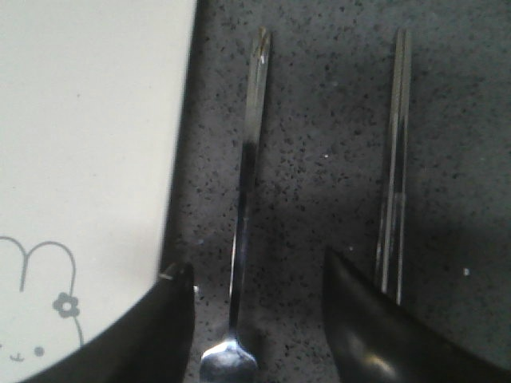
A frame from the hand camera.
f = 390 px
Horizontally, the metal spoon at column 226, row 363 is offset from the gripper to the left.
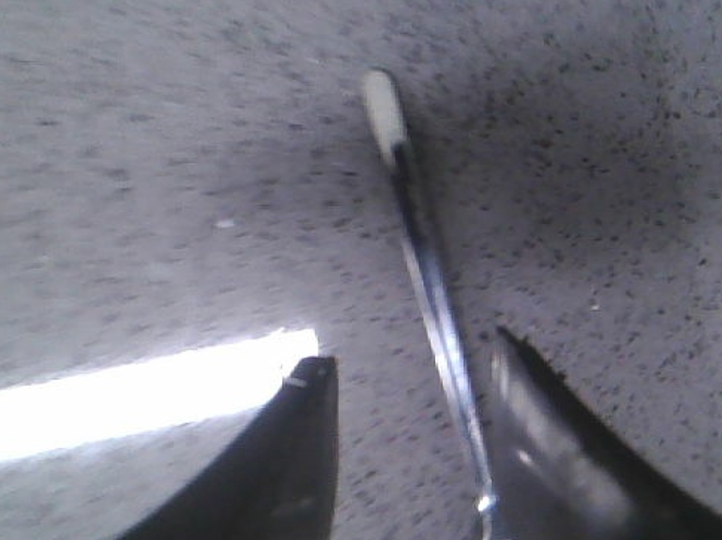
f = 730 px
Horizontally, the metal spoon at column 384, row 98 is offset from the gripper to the left.
